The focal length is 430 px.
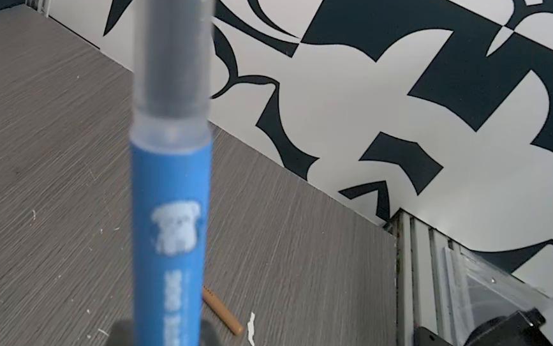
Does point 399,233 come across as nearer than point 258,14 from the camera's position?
No

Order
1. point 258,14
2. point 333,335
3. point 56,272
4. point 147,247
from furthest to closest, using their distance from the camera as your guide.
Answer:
point 258,14 > point 333,335 > point 56,272 > point 147,247

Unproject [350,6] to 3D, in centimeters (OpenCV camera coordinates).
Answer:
(10.0, -22.3, 63.3)

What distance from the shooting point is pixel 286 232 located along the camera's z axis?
1.951 feet

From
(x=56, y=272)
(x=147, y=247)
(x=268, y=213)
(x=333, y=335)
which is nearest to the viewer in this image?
(x=147, y=247)

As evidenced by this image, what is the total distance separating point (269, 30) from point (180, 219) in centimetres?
64.4

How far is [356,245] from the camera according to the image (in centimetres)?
65.2

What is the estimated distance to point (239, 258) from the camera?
0.522m

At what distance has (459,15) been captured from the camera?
2.026 ft

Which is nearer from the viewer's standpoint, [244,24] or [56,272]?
[56,272]

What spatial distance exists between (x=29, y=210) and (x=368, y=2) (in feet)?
1.673

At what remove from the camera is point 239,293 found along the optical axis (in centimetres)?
48.8

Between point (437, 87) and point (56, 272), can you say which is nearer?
point (56, 272)

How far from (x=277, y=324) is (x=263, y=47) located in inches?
15.17

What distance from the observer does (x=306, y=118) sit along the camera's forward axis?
0.727 metres

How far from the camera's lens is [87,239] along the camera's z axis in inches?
16.75

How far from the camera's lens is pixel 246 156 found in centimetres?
67.3

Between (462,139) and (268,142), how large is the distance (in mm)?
273

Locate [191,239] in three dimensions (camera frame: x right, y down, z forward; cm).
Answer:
(-1.3, 0.9, 6.5)

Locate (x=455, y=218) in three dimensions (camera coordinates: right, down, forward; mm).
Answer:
(253, 56, 758)

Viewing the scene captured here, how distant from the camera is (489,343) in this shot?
1.441ft

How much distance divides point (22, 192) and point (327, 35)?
470 mm

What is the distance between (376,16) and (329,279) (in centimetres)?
33.7
